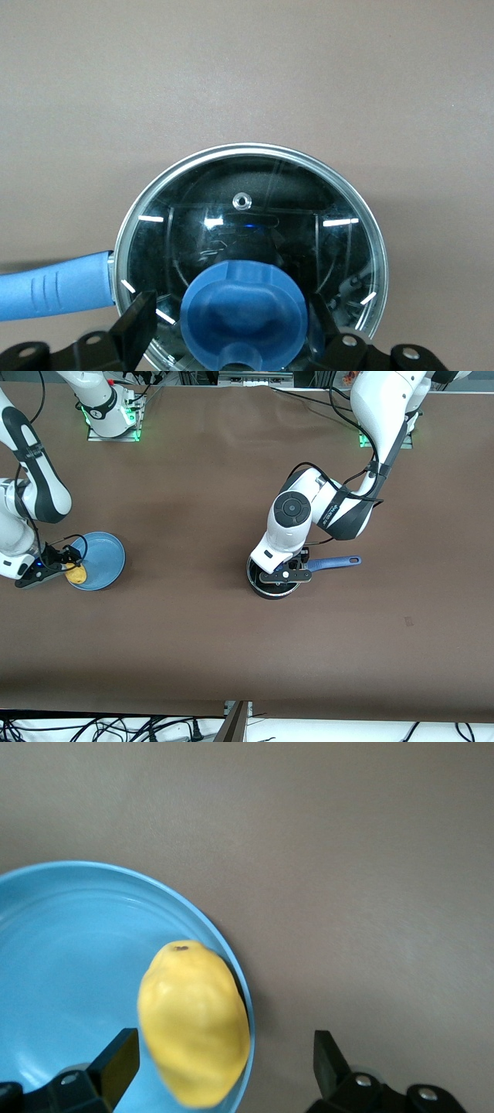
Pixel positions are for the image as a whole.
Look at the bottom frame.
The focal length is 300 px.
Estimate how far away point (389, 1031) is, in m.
0.195
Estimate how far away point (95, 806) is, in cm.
18.5
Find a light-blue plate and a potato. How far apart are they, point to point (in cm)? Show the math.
Light-blue plate: at (70, 966), depth ≈ 18.8 cm
Potato: at (195, 1020), depth ≈ 14.2 cm
Offset in the image plane ≈ 9.0 cm
Depth offset = 18.8 - 14.2 = 4.6 cm
Straight-line distance = sqrt(offset in the image plane^2 + depth offset^2) = sqrt(9.0^2 + 4.6^2) = 10.1 cm
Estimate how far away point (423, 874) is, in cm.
19.0
